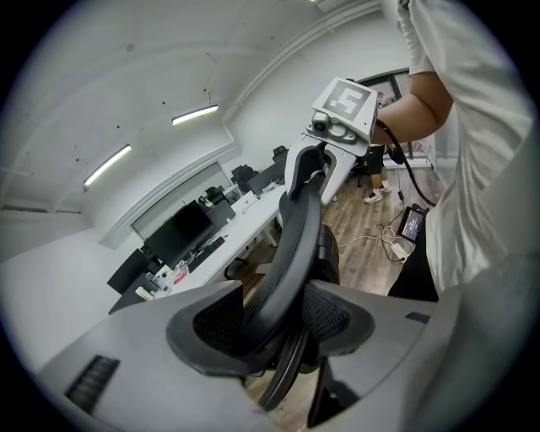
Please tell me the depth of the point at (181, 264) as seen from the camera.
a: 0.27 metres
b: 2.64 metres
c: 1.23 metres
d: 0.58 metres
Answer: c
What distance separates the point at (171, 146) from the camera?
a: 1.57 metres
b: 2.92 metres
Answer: b
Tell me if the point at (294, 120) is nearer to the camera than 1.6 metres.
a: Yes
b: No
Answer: b
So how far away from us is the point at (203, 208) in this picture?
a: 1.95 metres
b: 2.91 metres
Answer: a
